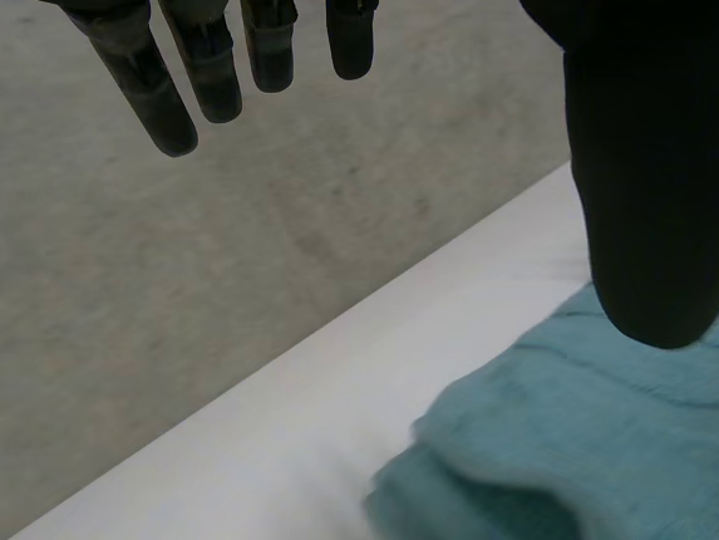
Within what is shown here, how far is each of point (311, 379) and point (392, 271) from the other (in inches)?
9.46

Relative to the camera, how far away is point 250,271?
25.71 inches

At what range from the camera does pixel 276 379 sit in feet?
1.97

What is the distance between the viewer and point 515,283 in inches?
20.72

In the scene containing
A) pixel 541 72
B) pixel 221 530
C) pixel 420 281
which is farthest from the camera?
pixel 541 72

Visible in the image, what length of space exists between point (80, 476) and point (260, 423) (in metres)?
0.25

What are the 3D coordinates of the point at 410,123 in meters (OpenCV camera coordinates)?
(0.078, -0.222, 0.742)

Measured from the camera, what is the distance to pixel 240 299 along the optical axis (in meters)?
0.65

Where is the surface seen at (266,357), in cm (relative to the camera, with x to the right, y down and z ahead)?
(-12.4, 11.7, 66.3)

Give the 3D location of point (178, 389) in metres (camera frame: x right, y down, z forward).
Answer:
(-0.226, 0.150, 0.621)

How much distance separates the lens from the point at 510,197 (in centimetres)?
81.9

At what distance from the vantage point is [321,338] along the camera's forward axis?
650 mm

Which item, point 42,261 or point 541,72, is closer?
point 42,261

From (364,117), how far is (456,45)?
0.680 ft

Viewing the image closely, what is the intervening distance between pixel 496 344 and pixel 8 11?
62.6 centimetres

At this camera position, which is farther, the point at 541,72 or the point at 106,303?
the point at 541,72

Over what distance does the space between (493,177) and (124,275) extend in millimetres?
569

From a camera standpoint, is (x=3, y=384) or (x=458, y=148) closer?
(x=3, y=384)

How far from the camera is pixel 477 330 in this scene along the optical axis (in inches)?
18.66

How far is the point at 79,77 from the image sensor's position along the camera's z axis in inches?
22.40

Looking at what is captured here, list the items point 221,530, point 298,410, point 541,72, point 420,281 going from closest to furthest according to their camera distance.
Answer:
1. point 221,530
2. point 298,410
3. point 420,281
4. point 541,72

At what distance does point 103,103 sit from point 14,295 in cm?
24.1

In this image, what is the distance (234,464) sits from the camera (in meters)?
0.46
